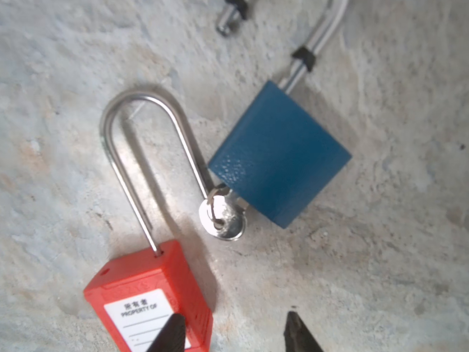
I can touch the white label with my fingertips by moving 3.5 cm left, 0.1 cm up and 0.6 cm forward.
I can touch the padlock shackle at column 141, row 95 with my fingertips by moving 3.1 cm left, 7.6 cm up and 3.3 cm forward.
I can touch the red padlock with my fingertips by moving 3.2 cm left, 1.3 cm up and 0.7 cm forward.
